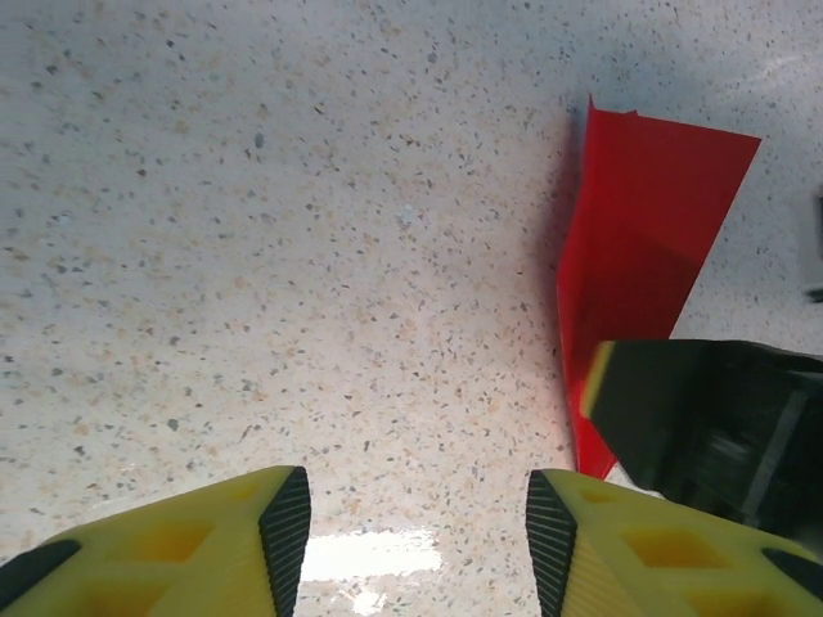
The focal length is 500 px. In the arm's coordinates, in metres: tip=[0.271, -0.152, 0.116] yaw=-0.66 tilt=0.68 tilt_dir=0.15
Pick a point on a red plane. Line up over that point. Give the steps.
Red plane: pixel (637, 232)
Where the gripper would land: (281, 398)
Gap right in the picture ≈ 0.180 m
Gap up in the picture ≈ 0.074 m
Picture right, in the arm's axes = (cos(yaw), sin(yaw)) = (cos(-0.66), sin(-0.66)) = (0.790, -0.613)
Picture up, in the arm's axes = (-sin(yaw), cos(yaw)) = (0.613, 0.790)
Move = gap right × picture right + gap up × picture up = 0.180 × (0.790, -0.613) + 0.074 × (0.613, 0.790) = (0.188, -0.052) m
New position = tip + move = (0.271, -0.152) + (0.188, -0.052) = (0.459, -0.204) m
Distance to move = √(0.188² + (-0.052)²) = 0.195 m
Lined up already (within 0.02 m)? 0.195 ≥ 0.02, so no
